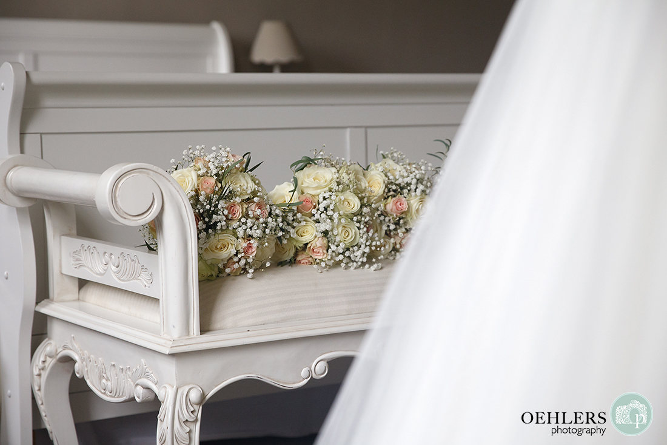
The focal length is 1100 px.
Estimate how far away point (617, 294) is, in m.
1.194
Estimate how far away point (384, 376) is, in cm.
126.1
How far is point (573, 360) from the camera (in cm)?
119.8
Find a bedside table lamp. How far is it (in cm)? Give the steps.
Pixel: (274, 45)
Opposite edges: (261, 24), (286, 63)
Apparent size = sqrt((286 - 261)**2 + (63 - 24)**2) = 46 px
Real size ~ 21.0 cm
Distance = focal length * real size / apparent size = 1100 * 21.0 / 46 = 502.2 cm
